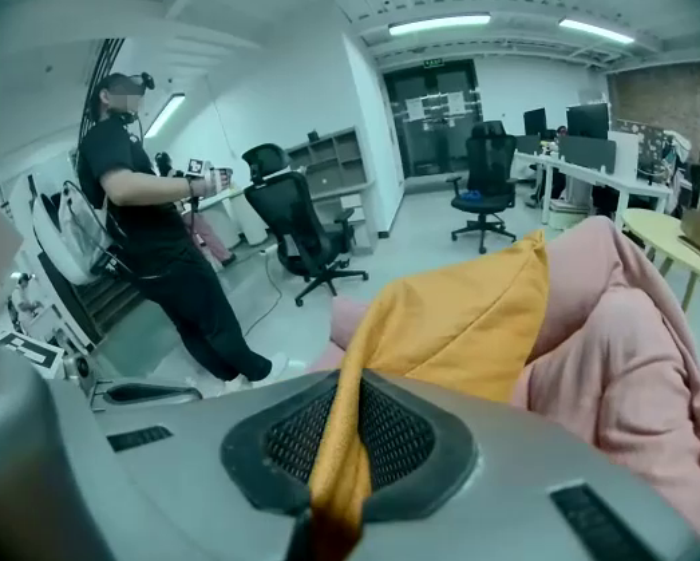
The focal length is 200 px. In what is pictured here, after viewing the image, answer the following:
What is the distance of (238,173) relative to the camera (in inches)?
96.20

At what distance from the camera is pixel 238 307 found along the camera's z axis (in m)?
1.650

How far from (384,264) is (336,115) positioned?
5.345 ft

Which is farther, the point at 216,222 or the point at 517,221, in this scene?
the point at 216,222

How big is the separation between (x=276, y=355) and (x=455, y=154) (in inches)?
178.22

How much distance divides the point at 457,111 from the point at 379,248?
11.154 ft

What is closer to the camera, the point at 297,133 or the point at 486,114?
the point at 297,133

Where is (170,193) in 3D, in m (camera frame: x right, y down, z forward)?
(-0.616, -0.291, 0.523)

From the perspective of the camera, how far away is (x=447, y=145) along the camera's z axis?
3339mm

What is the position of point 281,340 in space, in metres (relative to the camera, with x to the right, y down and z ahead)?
(-0.493, 0.439, 1.403)

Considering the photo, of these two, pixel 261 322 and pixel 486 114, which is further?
pixel 486 114

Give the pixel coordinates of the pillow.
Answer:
(337, 445)

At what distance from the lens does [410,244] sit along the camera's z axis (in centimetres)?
211.6

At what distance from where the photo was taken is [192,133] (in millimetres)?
2230

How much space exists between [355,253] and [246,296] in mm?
1197

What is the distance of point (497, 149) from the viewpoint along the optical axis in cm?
140.2

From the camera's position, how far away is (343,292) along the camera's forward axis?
1.702 metres

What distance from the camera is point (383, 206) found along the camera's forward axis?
87.93 inches
